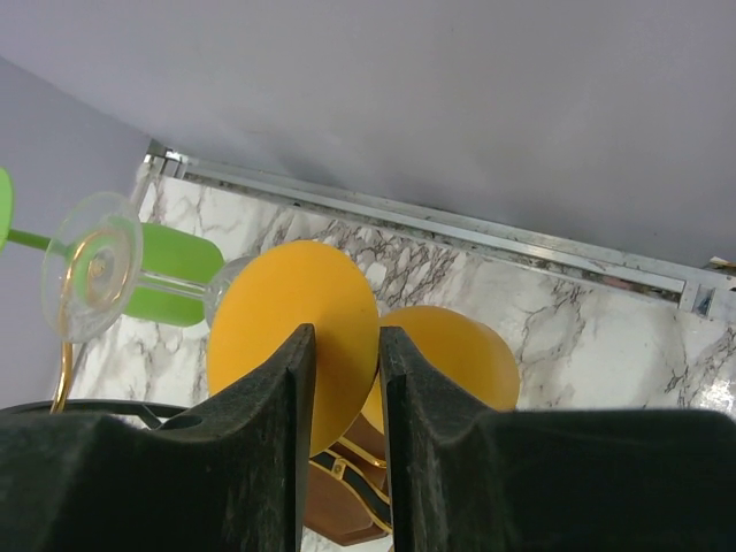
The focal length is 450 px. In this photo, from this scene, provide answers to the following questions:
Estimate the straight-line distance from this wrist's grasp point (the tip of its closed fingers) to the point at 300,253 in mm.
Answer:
33

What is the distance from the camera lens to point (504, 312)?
0.384m

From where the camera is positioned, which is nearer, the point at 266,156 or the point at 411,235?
the point at 411,235

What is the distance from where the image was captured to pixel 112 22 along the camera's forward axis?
0.317 metres

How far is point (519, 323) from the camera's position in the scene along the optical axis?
378 millimetres

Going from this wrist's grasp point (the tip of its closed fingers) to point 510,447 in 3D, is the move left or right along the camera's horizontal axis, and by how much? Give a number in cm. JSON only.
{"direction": "right", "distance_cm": 1.7}

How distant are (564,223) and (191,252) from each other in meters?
0.311

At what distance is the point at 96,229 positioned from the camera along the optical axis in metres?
0.207

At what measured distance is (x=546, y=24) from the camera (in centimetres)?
18.0

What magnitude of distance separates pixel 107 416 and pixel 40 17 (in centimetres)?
44.7

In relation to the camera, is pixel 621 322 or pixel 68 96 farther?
pixel 68 96

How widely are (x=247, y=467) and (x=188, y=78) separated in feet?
1.259

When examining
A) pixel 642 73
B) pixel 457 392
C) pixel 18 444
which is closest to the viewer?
pixel 18 444

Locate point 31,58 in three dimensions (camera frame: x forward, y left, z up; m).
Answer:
(0.446, 0.338, 0.219)

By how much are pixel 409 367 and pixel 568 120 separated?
194 millimetres

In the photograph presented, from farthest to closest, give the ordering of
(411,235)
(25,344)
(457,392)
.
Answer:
(25,344), (411,235), (457,392)

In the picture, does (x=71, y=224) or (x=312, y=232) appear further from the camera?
(x=312, y=232)

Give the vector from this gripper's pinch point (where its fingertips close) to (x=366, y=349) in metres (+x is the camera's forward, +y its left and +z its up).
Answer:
(-0.010, -0.006, -0.003)

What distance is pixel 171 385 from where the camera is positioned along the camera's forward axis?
0.517 metres

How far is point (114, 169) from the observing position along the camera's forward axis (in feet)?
1.959

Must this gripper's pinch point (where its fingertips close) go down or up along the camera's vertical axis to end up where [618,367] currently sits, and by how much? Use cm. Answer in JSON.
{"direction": "down", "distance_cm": 5.0}

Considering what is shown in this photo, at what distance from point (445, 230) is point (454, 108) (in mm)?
179

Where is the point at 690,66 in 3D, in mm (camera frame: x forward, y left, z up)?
(175, -125, 83)

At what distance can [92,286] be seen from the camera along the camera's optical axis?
8.10 inches

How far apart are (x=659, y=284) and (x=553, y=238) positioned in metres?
0.091

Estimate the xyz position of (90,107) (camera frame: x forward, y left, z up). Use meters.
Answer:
(0.554, 0.346, 0.211)

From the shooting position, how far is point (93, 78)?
0.452 metres
